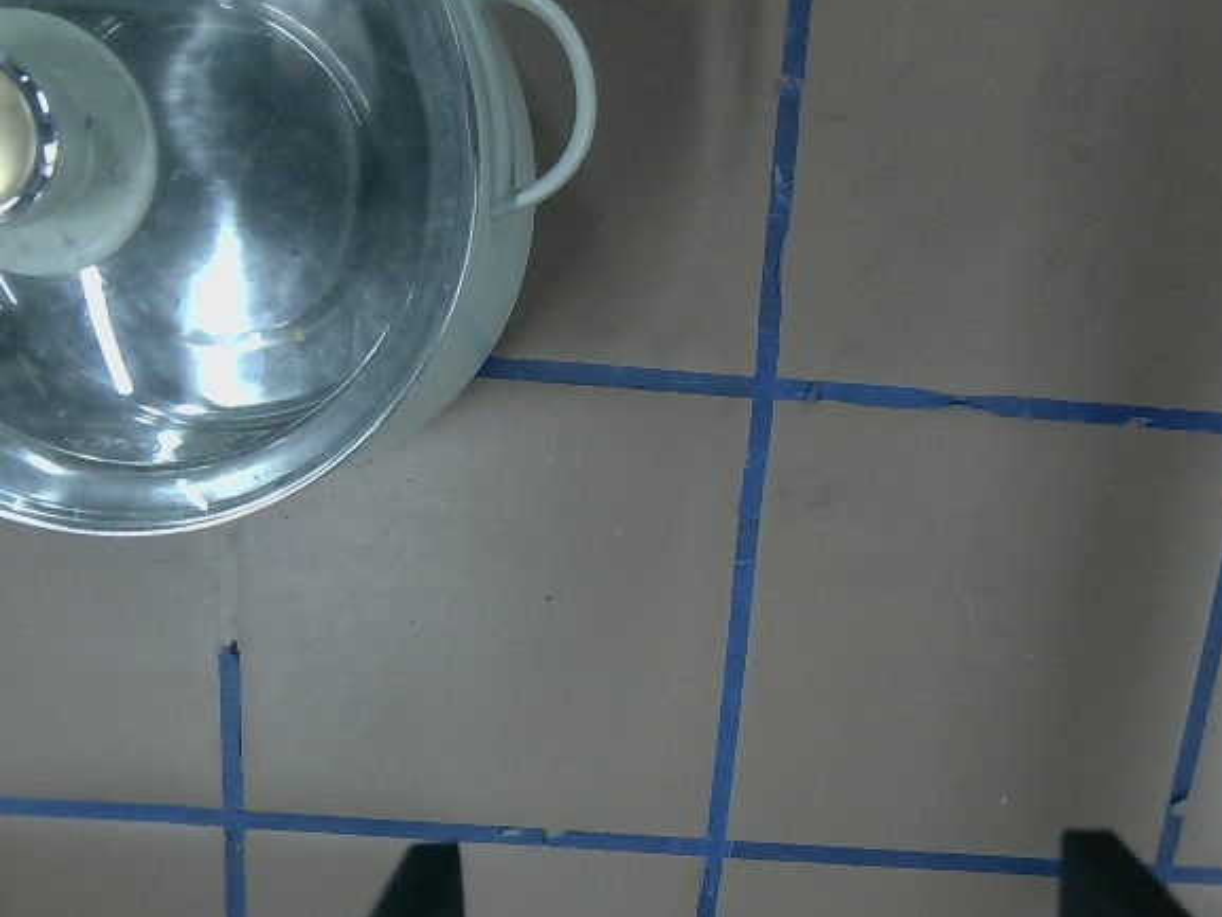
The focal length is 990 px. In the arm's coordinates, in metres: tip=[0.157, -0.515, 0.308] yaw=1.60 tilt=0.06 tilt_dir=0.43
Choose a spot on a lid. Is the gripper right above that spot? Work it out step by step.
Lid: at (236, 270)
Where the gripper would land: (693, 516)
Error right in the image ≈ -0.179 m
Error up in the image ≈ 0.113 m
Image right, in the arm's axes = (cos(yaw), sin(yaw)) = (cos(1.60), sin(1.60)) = (-0.029, 1.000)
Image up, in the arm's axes = (-sin(yaw), cos(yaw)) = (-1.000, -0.029)
Move = error right · image right + error up · image up = -0.179 · (-0.029, 1.000) + 0.113 · (-1.000, -0.029) = (-0.108, -0.182) m
Target = tip + move = (0.157, -0.515) + (-0.108, -0.182) = (0.049, -0.697) m
Distance to move = √((-0.108)² + (-0.182)²) = 0.212 m
Lined up (within 0.02 m)? 0.212 ≥ 0.02, so no
